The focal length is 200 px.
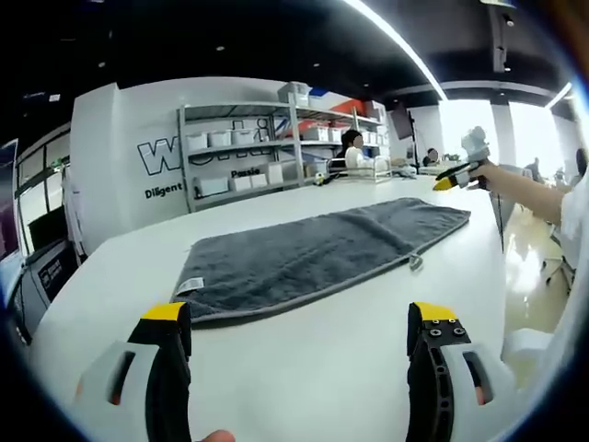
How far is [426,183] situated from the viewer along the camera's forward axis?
1056 mm

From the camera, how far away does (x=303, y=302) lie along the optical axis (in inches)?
8.80

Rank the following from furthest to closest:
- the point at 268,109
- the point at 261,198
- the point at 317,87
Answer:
the point at 317,87 → the point at 268,109 → the point at 261,198

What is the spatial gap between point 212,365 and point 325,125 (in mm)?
4224

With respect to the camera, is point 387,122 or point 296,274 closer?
point 296,274

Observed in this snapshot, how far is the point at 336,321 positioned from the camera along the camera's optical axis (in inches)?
7.26

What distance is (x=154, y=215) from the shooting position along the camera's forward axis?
2.061m

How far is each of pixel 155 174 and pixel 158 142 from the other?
17.22 inches

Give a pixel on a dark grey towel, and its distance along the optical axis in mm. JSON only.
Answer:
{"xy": [313, 253], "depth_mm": 333}

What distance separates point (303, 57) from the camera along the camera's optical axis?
2.320 metres

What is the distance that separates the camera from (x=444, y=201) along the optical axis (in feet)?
1.941

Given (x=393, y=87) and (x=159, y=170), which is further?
(x=393, y=87)

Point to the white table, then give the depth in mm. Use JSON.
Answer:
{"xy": [304, 359], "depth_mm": 142}

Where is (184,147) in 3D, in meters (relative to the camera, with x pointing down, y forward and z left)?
(-0.770, 1.704, 1.186)

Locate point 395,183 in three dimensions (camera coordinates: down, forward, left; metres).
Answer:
(-0.239, 1.123, -0.628)

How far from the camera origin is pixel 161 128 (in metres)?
1.924

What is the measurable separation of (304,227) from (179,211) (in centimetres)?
241.9

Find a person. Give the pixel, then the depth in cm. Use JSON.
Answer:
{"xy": [352, 152], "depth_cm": 130.6}

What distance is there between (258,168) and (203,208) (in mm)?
1067

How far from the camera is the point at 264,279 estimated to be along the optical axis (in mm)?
267
